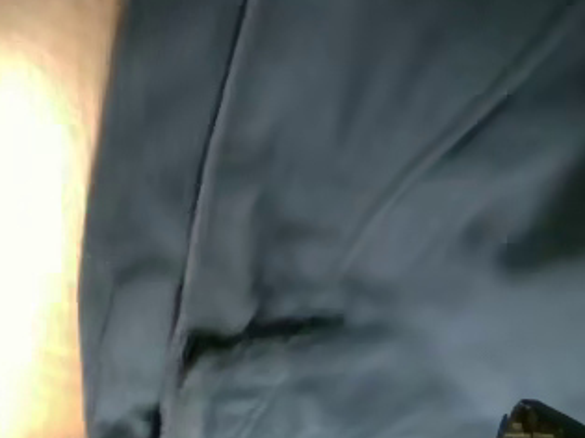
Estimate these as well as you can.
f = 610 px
Which is more close to camera, the surface at (227, 112) or the surface at (205, 399)? The surface at (227, 112)
Which is more close to camera, the surface at (368, 108) or the surface at (8, 385)? The surface at (368, 108)
Which is more close to camera, the surface at (500, 271) or the surface at (181, 290)? The surface at (181, 290)
The surface at (459, 219) is how far from the camera? Answer in cm. 13.5 centimeters
